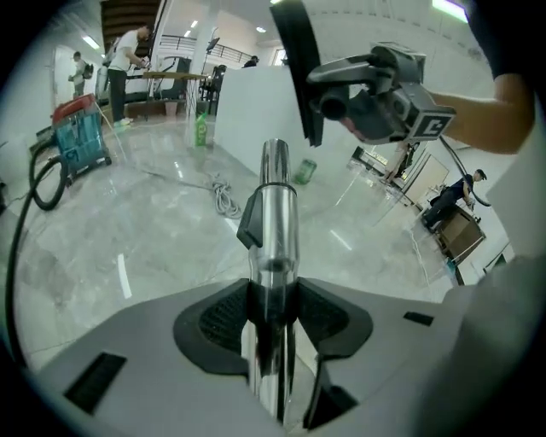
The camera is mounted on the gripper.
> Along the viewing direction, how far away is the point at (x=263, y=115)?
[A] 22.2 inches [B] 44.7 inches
[A] 22.2 inches
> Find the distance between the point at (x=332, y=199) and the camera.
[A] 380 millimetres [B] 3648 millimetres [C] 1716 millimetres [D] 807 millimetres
[D] 807 millimetres
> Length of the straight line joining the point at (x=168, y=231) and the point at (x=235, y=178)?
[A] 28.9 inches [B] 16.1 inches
[B] 16.1 inches
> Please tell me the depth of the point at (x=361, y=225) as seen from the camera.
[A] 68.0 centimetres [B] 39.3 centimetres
[A] 68.0 centimetres
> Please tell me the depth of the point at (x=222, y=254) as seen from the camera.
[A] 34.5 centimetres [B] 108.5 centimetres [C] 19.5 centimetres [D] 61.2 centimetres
[A] 34.5 centimetres
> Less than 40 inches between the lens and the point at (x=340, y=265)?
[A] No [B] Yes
[B] Yes
